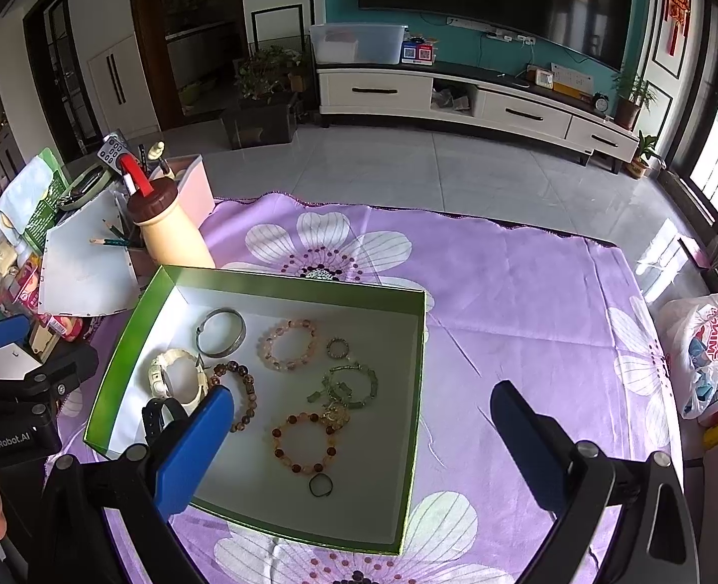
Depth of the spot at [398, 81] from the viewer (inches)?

The camera is 51.9 inches from the spot at [398, 81].

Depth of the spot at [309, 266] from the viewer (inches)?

The camera is 14.7 inches from the spot at [309, 266].

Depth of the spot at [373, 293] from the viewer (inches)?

The camera is 10.4 inches from the spot at [373, 293].

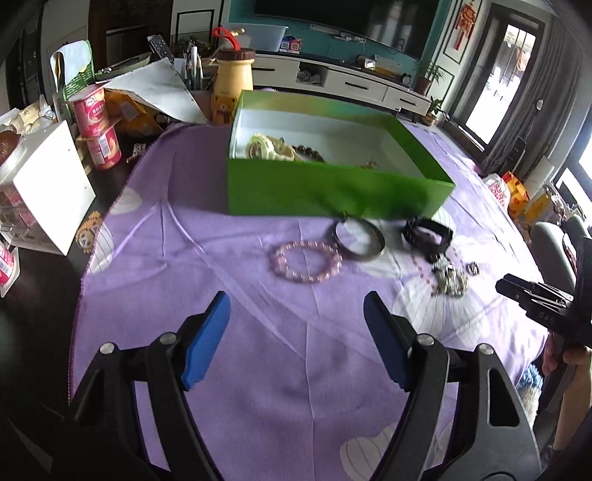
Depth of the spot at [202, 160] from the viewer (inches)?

The camera is 10.9 inches from the spot at [202, 160].

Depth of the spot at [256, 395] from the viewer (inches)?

The camera is 5.3 inches from the spot at [256, 395].

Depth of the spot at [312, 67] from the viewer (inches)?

The camera is 60.1 inches from the spot at [312, 67].

